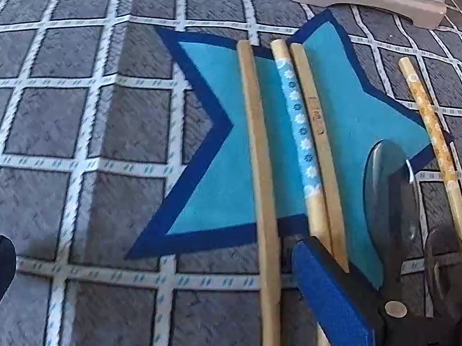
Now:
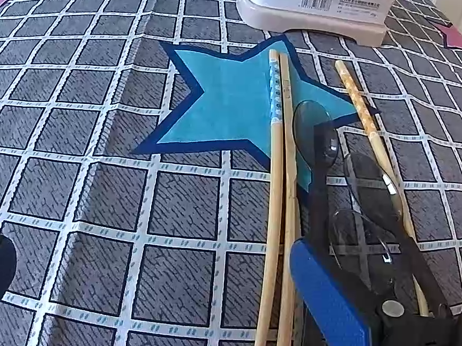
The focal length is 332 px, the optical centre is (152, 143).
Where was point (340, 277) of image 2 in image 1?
on the gripper
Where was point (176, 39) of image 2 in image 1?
[180, 23]
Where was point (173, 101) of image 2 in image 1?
[186, 146]
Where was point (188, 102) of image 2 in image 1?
[210, 146]
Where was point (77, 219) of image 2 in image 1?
out of view
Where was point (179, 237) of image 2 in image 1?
out of view
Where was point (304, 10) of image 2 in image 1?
out of view
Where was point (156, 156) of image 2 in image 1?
[168, 259]
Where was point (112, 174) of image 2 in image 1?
[102, 299]
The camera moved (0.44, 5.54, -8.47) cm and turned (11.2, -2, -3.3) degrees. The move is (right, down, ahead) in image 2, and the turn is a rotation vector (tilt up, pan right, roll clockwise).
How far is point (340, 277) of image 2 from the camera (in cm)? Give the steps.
Match in image 1: it moves with the camera, so can't triangulate
Depth by eye ≈ 7.7 cm
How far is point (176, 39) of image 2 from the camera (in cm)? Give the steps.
Match in image 1: (180, 23)
Lens distortion: too large to triangulate
Depth by eye ≈ 26.2 cm
